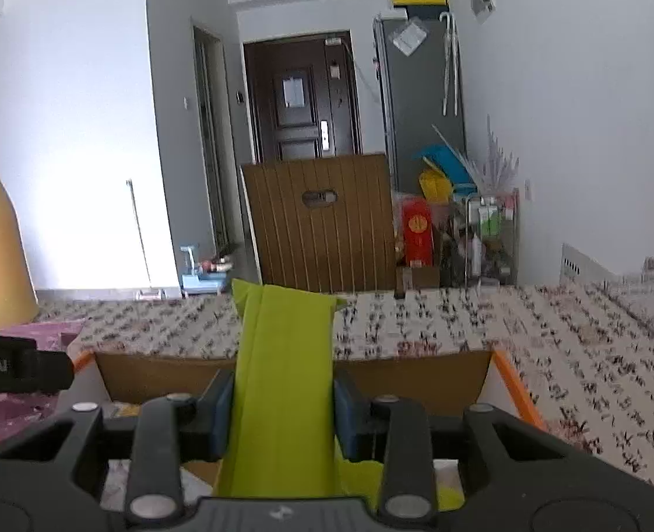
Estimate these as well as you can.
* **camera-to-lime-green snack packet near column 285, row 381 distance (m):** 0.12
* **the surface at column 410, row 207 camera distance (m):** 1.86
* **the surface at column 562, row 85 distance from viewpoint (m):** 1.23
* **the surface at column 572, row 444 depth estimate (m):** 0.27
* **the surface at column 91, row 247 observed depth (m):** 2.75
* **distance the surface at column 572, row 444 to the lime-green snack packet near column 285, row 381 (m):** 0.27
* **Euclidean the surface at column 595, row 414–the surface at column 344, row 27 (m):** 4.66
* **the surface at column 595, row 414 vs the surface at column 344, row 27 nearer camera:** surface at column 595, row 414
